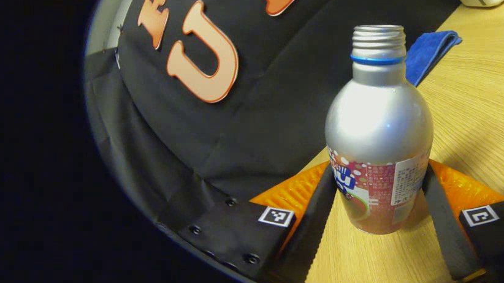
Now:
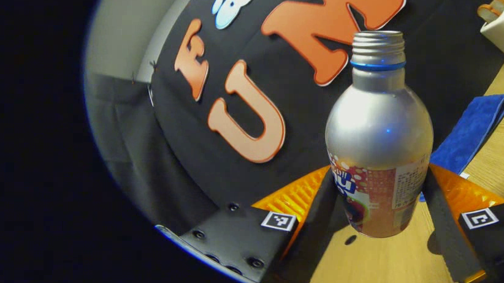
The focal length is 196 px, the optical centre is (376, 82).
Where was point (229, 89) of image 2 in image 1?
[186, 30]
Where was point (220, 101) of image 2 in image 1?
[178, 44]
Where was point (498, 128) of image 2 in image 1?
[441, 62]
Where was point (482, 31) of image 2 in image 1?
out of view
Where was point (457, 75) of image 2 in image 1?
[406, 12]
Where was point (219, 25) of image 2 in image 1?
out of view
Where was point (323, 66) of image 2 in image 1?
out of view
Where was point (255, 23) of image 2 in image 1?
out of view
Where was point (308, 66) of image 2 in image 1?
out of view
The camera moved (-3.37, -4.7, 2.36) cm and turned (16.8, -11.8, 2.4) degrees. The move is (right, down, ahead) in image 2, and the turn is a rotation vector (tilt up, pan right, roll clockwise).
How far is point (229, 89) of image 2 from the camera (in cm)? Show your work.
Match in image 1: (186, 30)
Lens distortion: too large to triangulate
Depth by eye ≈ 46.0 cm
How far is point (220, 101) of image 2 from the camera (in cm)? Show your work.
Match in image 1: (178, 44)
Lens distortion: too large to triangulate
Depth by eye ≈ 46.1 cm
